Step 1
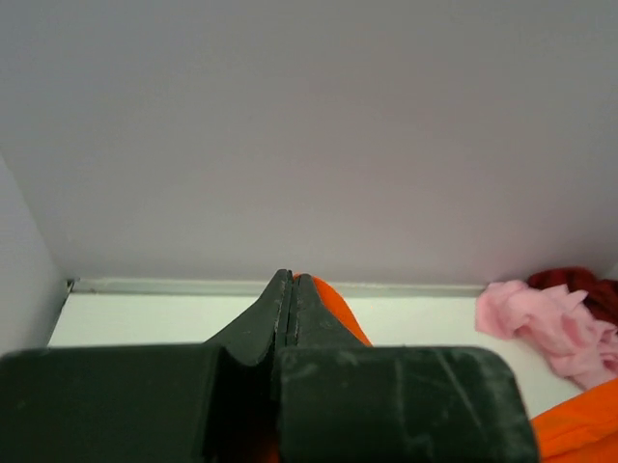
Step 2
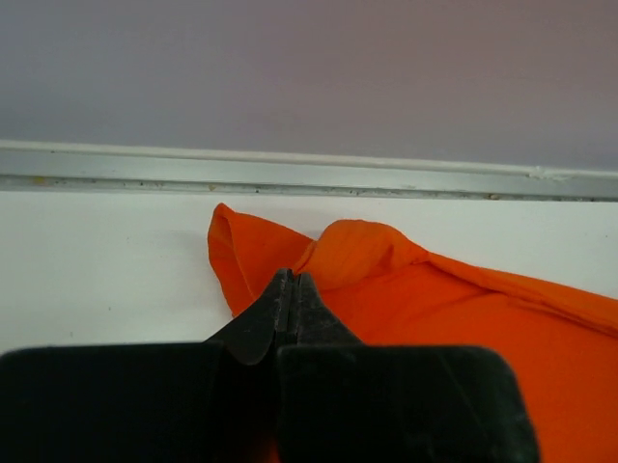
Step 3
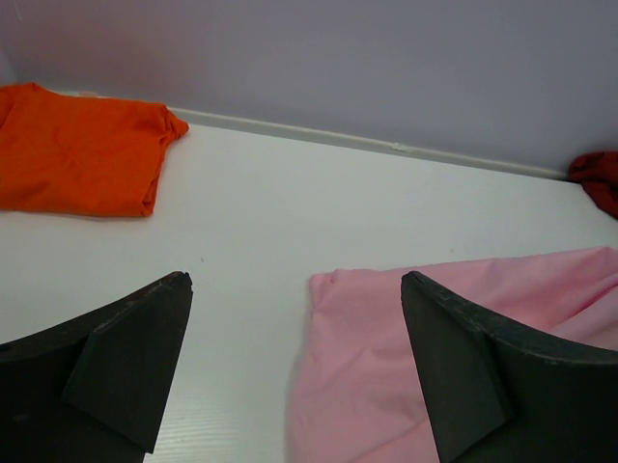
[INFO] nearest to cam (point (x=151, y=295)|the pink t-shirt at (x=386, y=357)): point (x=151, y=295)
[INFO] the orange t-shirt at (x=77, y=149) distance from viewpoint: 485 mm
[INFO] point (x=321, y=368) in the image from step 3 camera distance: 423 mm
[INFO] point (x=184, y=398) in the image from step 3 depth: 377 mm
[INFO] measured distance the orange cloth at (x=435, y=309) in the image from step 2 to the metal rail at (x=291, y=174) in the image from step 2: 160 mm
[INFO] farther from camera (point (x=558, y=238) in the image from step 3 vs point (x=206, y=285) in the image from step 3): point (x=558, y=238) in the image from step 3
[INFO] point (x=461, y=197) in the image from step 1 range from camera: 665 mm
